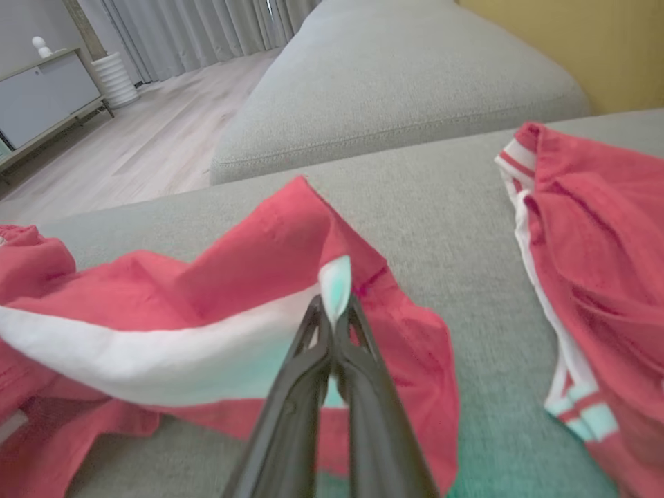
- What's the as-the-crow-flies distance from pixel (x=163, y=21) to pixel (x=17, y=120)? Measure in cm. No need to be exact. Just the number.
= 185
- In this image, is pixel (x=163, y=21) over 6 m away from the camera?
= no
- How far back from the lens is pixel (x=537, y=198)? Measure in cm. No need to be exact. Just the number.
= 14
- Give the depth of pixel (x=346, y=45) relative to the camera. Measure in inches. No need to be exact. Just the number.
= 29
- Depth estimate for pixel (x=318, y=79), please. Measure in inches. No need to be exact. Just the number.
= 23
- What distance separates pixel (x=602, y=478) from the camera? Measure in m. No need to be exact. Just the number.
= 0.10
